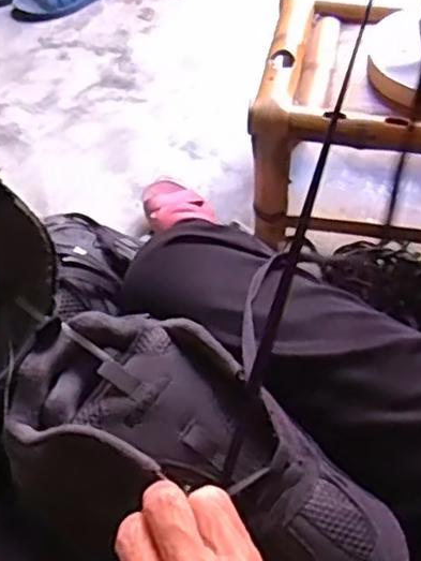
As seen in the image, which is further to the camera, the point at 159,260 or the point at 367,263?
the point at 367,263

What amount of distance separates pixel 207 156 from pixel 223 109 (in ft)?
0.296

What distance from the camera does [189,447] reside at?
385 mm

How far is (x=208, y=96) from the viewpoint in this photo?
3.935 ft

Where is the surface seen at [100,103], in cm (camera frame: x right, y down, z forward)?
(-19.4, -31.5, 122.9)

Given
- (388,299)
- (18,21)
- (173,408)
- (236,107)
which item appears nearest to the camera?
(173,408)

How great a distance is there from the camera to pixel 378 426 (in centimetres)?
41.3

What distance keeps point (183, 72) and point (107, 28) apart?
202 mm

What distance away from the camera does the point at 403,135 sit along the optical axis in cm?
79.7

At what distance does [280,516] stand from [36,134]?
960 mm

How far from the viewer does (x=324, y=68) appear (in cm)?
88.5

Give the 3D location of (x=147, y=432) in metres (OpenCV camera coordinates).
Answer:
(-0.033, 0.082, 0.383)

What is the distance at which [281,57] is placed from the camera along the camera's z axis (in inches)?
34.56

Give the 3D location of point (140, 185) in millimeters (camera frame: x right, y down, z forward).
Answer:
(-109, -153, 1107)

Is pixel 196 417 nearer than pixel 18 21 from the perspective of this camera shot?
Yes

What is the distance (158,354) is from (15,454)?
0.311 ft

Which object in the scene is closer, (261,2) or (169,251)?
(169,251)

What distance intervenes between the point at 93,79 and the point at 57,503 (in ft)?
3.312

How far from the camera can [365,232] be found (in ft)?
3.135

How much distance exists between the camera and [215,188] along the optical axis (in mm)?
1101

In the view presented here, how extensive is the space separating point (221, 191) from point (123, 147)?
0.190 m

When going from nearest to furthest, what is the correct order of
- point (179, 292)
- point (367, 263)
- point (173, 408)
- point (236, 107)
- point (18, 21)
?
point (173, 408) < point (179, 292) < point (367, 263) < point (236, 107) < point (18, 21)

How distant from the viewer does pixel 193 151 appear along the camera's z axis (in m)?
1.143
